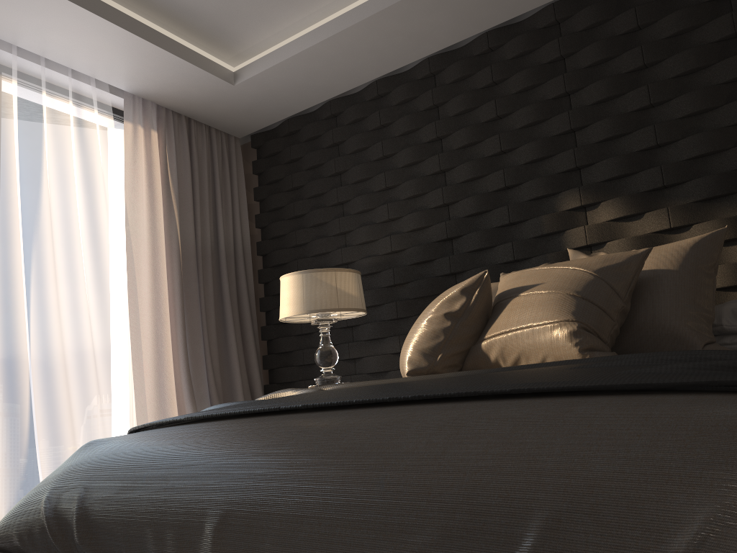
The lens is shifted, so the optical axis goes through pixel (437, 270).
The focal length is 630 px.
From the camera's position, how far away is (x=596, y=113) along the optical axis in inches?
124

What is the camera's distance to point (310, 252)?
418cm

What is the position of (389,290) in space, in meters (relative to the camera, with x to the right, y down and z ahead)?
(-0.29, 0.12, 3.80)

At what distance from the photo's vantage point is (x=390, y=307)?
12.3 ft

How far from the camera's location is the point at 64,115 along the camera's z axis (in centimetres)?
343

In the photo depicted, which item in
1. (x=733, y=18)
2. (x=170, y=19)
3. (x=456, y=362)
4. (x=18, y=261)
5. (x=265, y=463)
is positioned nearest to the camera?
(x=265, y=463)

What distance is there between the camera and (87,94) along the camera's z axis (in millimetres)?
3580

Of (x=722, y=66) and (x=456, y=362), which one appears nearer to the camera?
(x=456, y=362)

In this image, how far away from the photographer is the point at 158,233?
382 centimetres

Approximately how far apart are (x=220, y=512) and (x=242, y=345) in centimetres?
332

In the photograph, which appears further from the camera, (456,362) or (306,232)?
(306,232)

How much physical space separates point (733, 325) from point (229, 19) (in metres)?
2.97

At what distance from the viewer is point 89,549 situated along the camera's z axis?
135 cm

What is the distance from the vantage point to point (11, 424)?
2957 millimetres

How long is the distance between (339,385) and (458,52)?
2.29 meters

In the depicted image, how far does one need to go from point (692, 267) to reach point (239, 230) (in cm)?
321

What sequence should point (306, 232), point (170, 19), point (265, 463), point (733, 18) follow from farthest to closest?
point (306, 232) → point (170, 19) → point (733, 18) → point (265, 463)

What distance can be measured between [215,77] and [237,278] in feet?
4.49

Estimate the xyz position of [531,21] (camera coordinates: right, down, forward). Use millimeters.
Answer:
(502, -1334, 3393)

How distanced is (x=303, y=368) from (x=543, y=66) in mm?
2390

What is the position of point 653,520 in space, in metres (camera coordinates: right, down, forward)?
(0.25, 0.29, 0.74)

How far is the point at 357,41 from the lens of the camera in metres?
3.50

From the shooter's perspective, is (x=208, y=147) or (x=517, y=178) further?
(x=208, y=147)
